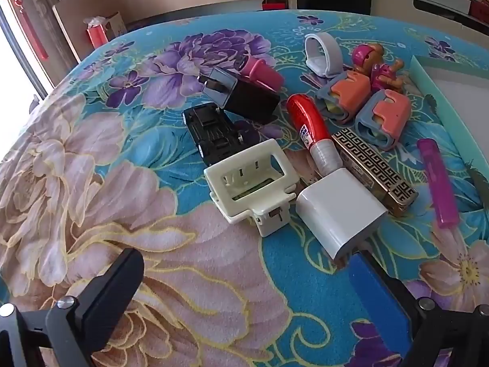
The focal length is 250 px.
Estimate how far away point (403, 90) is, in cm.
23.2
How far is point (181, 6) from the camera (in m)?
1.25
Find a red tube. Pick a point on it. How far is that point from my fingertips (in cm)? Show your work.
Where the fingertips would meet: pixel (244, 242), depth ≈ 13.1 cm
Red tube: pixel (307, 119), depth ≈ 18.3 cm
Ahead = object depth − fingertip depth = 18.3 − 13.1 = 5.2 cm
Right of the fingertips ≈ 4.9 cm
Down from the fingertips ≈ -7.9 cm
Distance = √(ahead² + right² + down²) = √(5.2² + 4.9² + (-7.9)²) = 10.7 cm
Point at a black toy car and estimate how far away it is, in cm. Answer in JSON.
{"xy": [218, 140], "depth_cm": 17.9}
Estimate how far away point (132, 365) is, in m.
0.11
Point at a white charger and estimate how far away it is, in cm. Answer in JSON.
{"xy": [339, 210], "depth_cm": 13.2}
